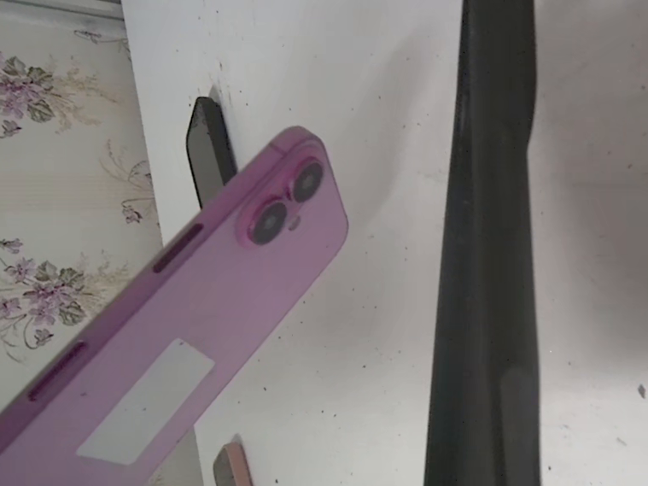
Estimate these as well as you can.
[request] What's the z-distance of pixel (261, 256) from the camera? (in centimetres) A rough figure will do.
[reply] 21
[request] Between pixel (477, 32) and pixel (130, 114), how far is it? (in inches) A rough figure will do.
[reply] 31
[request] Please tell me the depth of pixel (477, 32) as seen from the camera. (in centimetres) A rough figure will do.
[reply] 11
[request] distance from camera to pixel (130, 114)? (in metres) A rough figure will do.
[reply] 0.85
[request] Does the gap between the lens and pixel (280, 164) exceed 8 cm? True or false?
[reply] True
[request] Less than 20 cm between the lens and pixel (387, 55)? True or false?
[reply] False
